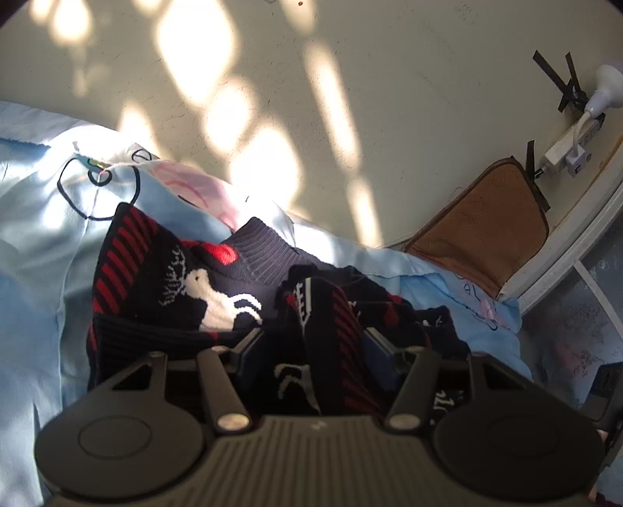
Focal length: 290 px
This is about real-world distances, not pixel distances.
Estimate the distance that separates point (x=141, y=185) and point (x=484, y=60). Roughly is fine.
Roughly 39 centimeters.
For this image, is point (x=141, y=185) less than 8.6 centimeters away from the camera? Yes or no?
no
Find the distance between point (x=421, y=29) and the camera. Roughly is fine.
Around 22 centimeters.
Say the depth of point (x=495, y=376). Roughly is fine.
Point (x=495, y=376) sits about 8 centimeters away.
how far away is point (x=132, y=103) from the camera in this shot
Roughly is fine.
22 centimeters from the camera.
